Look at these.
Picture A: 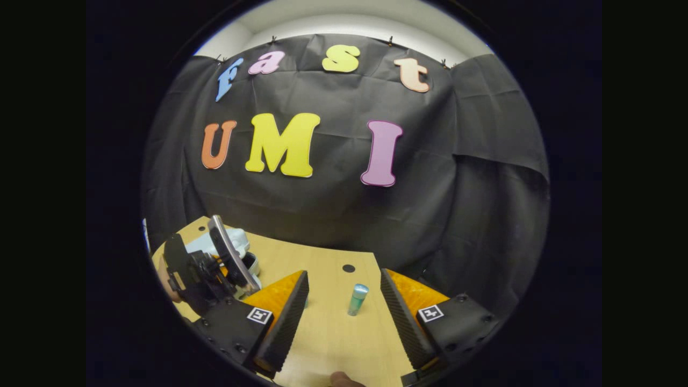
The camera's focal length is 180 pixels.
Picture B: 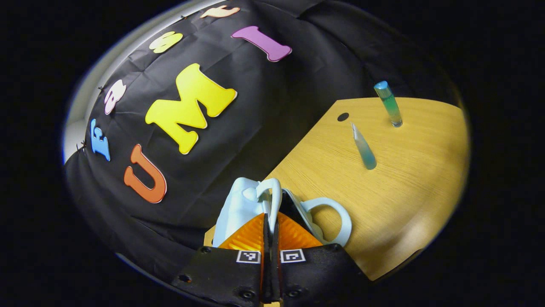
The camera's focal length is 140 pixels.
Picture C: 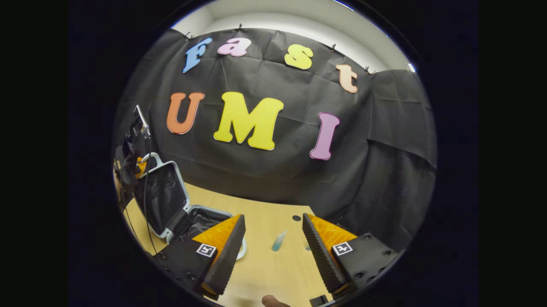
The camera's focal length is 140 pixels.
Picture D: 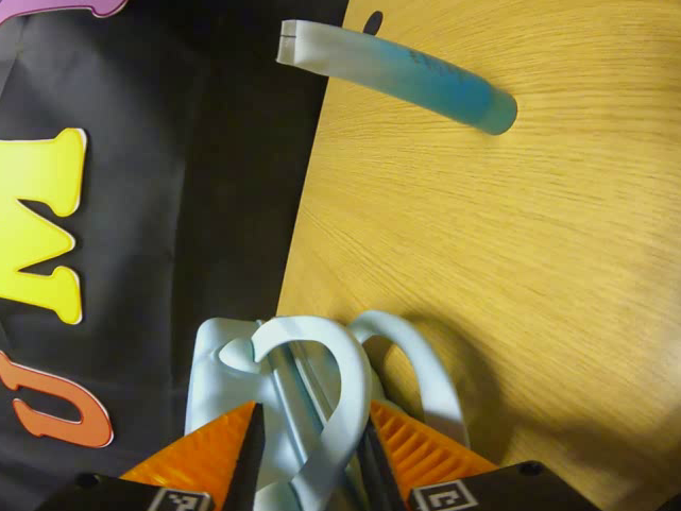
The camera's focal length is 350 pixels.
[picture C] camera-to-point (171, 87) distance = 0.658 meters.
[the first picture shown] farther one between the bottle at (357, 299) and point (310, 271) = Point (310, 271).
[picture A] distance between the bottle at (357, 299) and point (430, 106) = 0.990 meters.
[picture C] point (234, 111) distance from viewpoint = 0.726 meters.
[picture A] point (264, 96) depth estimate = 0.651 meters.
